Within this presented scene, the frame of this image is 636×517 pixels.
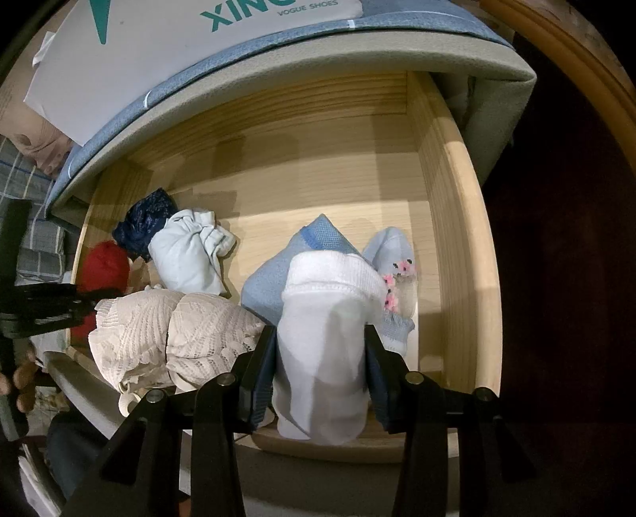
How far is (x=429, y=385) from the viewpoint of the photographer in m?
0.071

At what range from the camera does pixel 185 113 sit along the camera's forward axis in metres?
0.102

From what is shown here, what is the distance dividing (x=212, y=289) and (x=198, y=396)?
137mm

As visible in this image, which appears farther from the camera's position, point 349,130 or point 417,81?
point 349,130

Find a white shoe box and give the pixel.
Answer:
(167,59)

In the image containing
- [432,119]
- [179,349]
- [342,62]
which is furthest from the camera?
[432,119]

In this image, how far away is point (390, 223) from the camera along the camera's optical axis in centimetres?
19.5

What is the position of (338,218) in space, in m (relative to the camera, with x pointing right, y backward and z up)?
(0.019, -0.206, 0.043)

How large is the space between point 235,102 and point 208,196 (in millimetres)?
111

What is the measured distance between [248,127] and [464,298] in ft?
0.919

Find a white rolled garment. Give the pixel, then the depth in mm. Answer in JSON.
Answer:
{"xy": [326, 350], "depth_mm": 101}

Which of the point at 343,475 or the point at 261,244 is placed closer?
the point at 343,475

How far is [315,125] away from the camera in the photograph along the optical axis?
0.238 meters

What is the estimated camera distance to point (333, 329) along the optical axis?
0.105 m

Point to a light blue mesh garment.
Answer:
[278, 271]

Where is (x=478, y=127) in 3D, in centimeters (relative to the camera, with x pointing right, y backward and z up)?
(10.7, -11.6, 9.4)

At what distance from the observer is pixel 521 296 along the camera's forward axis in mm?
153

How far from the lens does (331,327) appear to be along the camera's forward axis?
0.346ft

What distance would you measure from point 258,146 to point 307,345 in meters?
0.235

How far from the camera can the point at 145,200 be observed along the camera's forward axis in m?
0.226
